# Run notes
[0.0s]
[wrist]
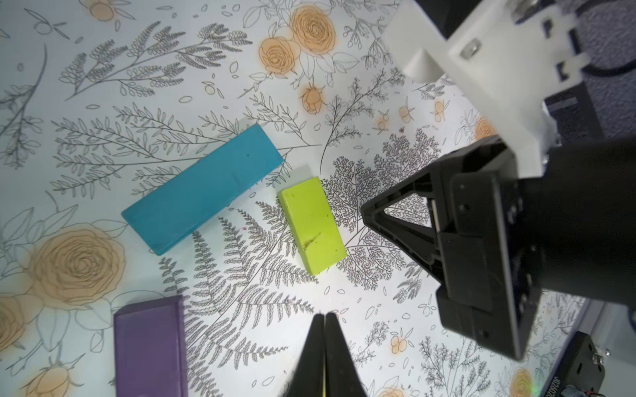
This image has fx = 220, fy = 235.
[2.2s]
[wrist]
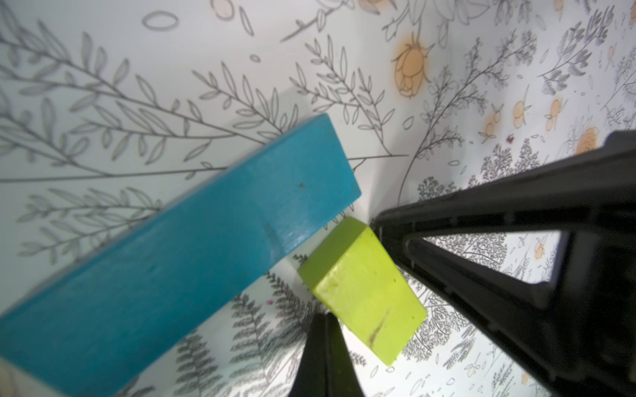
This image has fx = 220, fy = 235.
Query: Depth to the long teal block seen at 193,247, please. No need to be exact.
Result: Estimated at 57 millimeters.
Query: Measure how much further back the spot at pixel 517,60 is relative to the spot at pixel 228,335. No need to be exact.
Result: It's 47 millimeters deeper.
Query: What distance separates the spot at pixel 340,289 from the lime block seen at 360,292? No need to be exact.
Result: It's about 9 millimeters.
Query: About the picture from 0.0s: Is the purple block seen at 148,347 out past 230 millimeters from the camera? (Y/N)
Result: N.
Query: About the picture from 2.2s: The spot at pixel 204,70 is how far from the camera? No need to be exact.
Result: I'd say 63 millimeters.
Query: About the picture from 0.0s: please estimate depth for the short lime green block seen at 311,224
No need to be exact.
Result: Somewhere near 155 millimeters.
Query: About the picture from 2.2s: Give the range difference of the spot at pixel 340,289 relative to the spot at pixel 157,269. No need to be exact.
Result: The spot at pixel 340,289 is farther by 25 millimeters.
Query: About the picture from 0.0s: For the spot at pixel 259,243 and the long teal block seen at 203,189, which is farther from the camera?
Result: The spot at pixel 259,243 is the more distant one.
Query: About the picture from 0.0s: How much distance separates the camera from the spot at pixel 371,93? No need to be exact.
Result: Maybe 200 millimeters.
